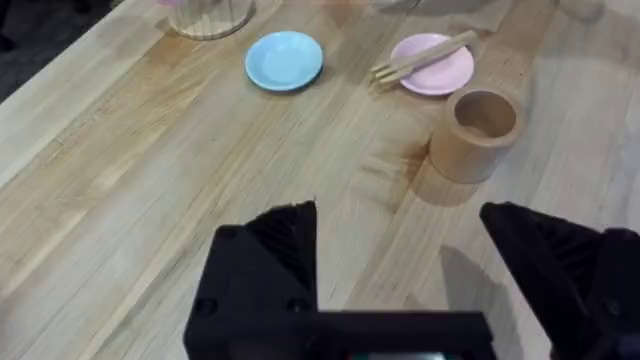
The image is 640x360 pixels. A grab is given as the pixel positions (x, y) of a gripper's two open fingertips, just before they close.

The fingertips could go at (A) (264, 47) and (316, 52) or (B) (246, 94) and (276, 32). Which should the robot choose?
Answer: B

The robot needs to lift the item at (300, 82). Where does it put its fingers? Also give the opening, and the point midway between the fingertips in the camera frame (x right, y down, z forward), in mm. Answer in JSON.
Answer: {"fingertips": [[242, 73], [327, 58]], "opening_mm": 90, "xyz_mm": [-33, -122, 377]}

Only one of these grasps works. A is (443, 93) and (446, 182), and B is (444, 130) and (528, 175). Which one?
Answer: A

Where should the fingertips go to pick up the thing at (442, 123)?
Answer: [[426, 117], [520, 160]]

